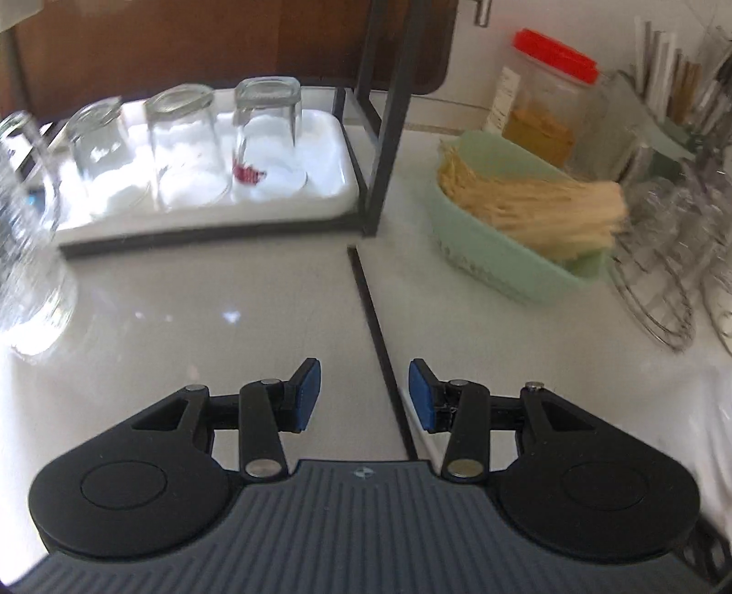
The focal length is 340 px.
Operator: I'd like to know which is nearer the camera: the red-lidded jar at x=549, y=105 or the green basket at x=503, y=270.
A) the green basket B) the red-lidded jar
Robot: A
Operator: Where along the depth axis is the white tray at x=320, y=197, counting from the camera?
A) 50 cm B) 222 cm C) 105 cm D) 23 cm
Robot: D
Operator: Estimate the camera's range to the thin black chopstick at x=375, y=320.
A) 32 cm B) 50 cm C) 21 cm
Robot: C
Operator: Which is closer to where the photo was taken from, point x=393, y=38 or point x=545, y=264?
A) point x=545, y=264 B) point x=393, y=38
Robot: A
